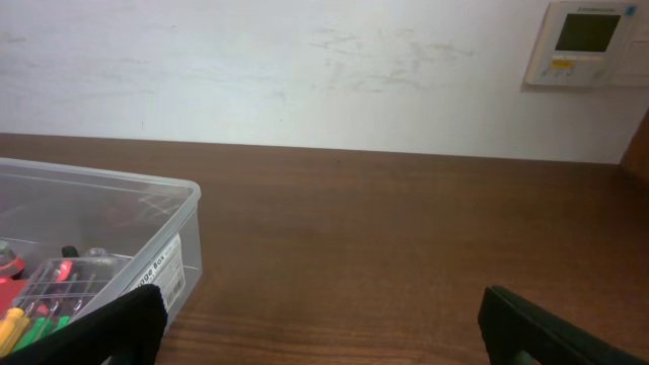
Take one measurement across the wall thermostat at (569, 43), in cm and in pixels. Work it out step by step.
Actual span ≈ 13.6 cm
Opposite edges: (538, 42), (624, 45)
Apparent span = √((624 − 538)² + (45 − 42)²) = 86 px
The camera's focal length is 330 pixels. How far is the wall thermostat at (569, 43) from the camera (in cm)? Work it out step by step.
Distance = focal length × actual span ÷ apparent span = 330 × 13.6 ÷ 86 = 52.2 cm
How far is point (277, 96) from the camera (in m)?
0.589
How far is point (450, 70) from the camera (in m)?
0.556
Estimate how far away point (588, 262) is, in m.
0.377
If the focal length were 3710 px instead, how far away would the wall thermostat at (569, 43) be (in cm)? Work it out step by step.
Distance = focal length × actual span ÷ apparent span = 3710 × 13.6 ÷ 86 = 586.7 cm
